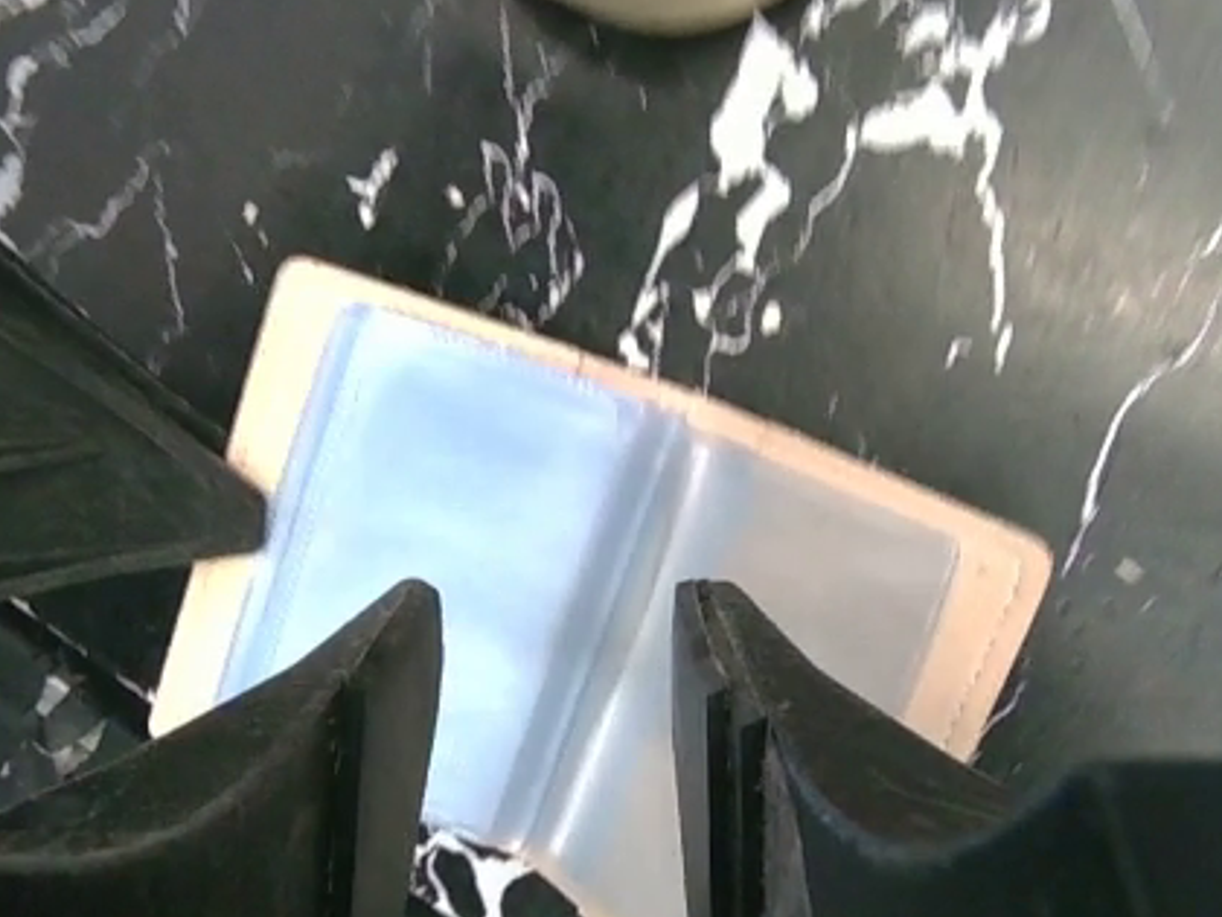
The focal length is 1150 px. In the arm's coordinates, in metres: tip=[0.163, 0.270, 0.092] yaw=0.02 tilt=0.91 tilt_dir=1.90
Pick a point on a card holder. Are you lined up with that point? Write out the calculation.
Card holder: at (824, 574)
Where the gripper would land, going straight down: (706, 548)
Offset right in the picture ~ 0.023 m
Offset up in the picture ~ -0.003 m
Picture right, in the arm's axes = (cos(yaw), sin(yaw)) = (cos(0.02), sin(0.02)) = (1.000, 0.020)
Picture up, in the arm's axes = (-sin(yaw), cos(yaw)) = (-0.020, 1.000)
Move = offset right * picture right + offset up * picture up = 0.023 * (1.000, 0.020) + (-0.003) * (-0.020, 1.000) = (0.023, -0.003) m
Goal = tip + move = (0.163, 0.270) + (0.023, -0.003) = (0.186, 0.267) m
Distance to move = sqrt(0.023**2 + (-0.003)**2) = 0.023 m
Lined up (within 0.02 m)? 0.023 >= 0.02, so no
